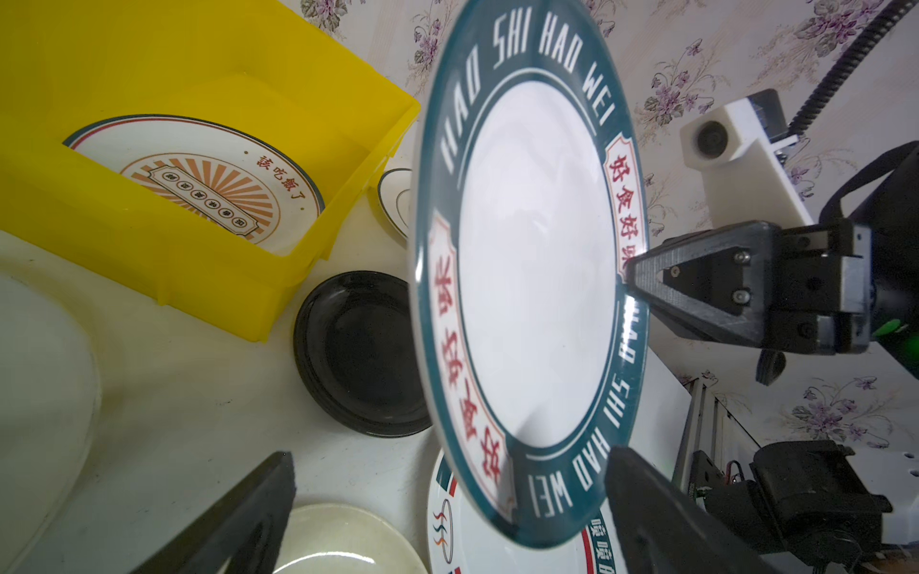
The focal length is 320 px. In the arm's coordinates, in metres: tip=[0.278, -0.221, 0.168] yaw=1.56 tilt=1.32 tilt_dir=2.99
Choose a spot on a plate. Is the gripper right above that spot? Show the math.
Plate: pixel (531, 226)
Spot straight below the gripper: (450, 469)
Offset right in the image: about 0.012 m
Offset up in the image: about 0.070 m
Image right, in the arm's axes = (cos(yaw), sin(yaw)) = (cos(1.56), sin(1.56)) = (0.011, 1.000)
Image up, in the arm's axes = (-sin(yaw), cos(yaw)) = (-1.000, 0.011)
Move = offset right * image right + offset up * image up = 0.012 * (0.011, 1.000) + 0.070 * (-1.000, 0.011) = (-0.070, 0.013) m
Target = tip + move = (0.278, -0.221) + (-0.070, 0.013) = (0.208, -0.208) m
Distance to move = sqrt((-0.070)^2 + 0.013^2) = 0.071 m
Lined up (within 0.02 m)? 0.071 >= 0.02, so no
